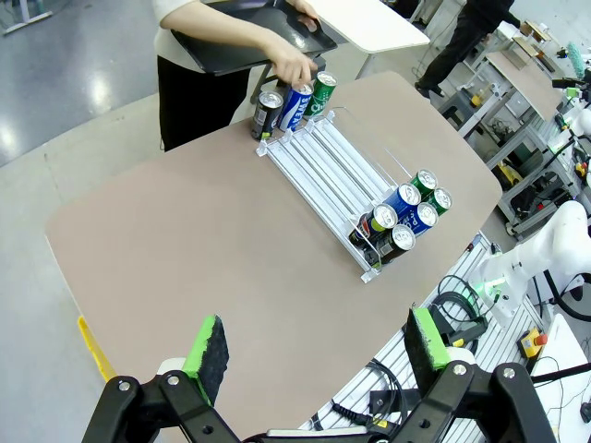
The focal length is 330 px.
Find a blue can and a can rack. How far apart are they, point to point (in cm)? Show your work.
Blue can: pixel (421, 217), depth ≈ 61.4 cm
Can rack: pixel (333, 173), depth ≈ 77.4 cm
Gap in the image plane ≈ 18.7 cm
Depth gap = 77.4 − 61.4 = 16.0 cm
Straight-line distance = √(gap in the image plane² + depth gap²) = √(18.7² + 16.0²) = 24.6 cm
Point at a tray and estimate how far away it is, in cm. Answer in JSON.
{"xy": [218, 59], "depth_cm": 67.3}
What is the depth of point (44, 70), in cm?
169.9
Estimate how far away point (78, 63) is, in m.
1.81
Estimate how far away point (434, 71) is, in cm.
248.0
